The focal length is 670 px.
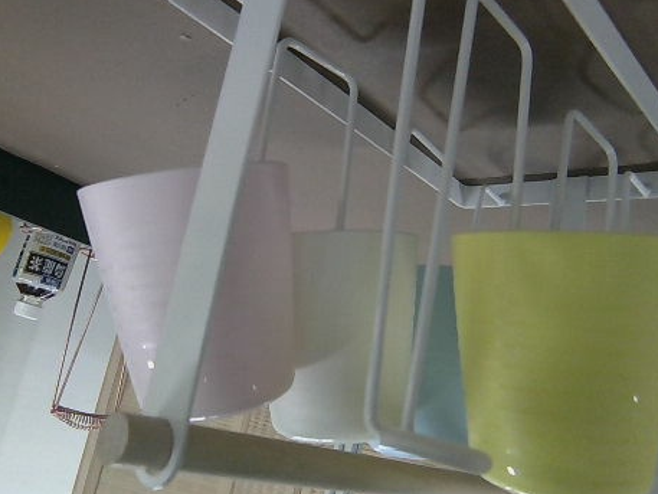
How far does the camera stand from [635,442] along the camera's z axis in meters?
0.202

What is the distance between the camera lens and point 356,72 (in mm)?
309

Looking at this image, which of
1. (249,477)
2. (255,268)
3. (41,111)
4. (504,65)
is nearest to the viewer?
(249,477)

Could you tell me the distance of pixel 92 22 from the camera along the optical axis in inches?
12.22

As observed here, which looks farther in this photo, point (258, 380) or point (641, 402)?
point (258, 380)

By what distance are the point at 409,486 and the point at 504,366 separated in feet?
0.209

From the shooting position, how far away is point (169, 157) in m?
0.472

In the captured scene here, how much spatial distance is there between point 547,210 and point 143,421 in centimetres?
32.6

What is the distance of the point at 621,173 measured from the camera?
35.4cm

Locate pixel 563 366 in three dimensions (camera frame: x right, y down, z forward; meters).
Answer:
(0.069, 0.035, 0.200)

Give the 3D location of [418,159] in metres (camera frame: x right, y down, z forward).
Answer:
(0.049, -0.048, 0.371)

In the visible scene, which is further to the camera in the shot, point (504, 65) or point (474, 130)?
point (474, 130)

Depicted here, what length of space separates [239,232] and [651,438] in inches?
5.51

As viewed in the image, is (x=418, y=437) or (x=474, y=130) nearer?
(x=418, y=437)

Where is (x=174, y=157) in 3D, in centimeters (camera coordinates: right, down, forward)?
(-10.9, -6.3, 47.0)

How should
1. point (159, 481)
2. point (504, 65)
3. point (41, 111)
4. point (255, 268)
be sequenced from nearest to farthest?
1. point (159, 481)
2. point (255, 268)
3. point (504, 65)
4. point (41, 111)

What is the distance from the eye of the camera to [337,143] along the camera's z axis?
0.390m

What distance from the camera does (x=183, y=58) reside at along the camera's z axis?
327 mm

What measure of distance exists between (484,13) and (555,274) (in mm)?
108

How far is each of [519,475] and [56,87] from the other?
1.089 feet

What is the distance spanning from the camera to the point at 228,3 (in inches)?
10.82

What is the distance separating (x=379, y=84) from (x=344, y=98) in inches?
0.82

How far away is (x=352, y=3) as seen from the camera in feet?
0.853
